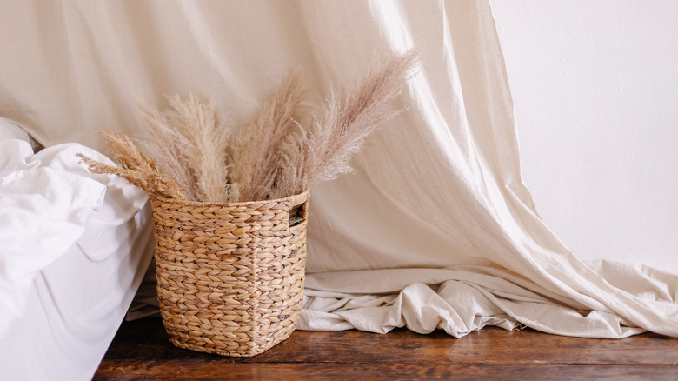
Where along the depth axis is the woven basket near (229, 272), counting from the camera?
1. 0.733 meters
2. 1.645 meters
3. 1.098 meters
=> 2
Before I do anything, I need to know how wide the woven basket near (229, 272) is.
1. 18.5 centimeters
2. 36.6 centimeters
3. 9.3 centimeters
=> 2
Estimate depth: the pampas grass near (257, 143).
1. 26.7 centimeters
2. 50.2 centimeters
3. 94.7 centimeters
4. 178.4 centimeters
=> 4
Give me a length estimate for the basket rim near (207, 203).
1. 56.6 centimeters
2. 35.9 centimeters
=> 2
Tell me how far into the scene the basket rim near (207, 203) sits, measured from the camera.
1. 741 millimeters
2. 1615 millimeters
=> 2
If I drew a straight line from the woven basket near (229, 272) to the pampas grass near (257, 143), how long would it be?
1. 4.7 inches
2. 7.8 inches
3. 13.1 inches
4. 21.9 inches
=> 3
